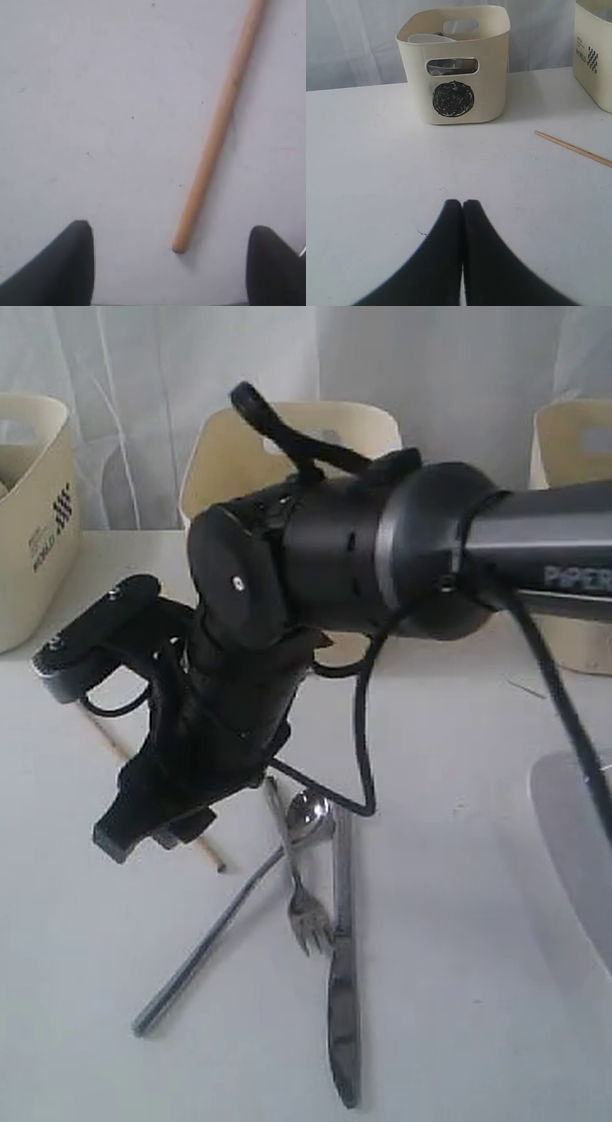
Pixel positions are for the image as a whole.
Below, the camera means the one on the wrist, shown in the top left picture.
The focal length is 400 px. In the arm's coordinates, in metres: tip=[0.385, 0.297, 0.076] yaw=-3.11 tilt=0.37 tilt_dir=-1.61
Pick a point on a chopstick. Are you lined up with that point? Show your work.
Chopstick: at (222, 119)
Where the gripper would land: (170, 236)
Error right in the image ≈ 0.023 m
Error up in the image ≈ 0.055 m
Image right, in the arm's axes = (cos(yaw), sin(yaw)) = (cos(-3.11), sin(-3.11)) = (-1.000, -0.032)
Image up, in the arm's axes = (-sin(yaw), cos(yaw)) = (0.032, -1.000)
Move = error right * image right + error up * image up = 0.023 * (-1.000, -0.032) + 0.055 * (0.032, -1.000) = (-0.021, -0.056) m
Goal = tip + move = (0.385, 0.297) + (-0.021, -0.056) = (0.364, 0.241) m
Distance to move = sqrt((-0.021)^2 + (-0.056)^2) = 0.060 m
Lined up (within 0.02 m)? 0.060 >= 0.02, so no
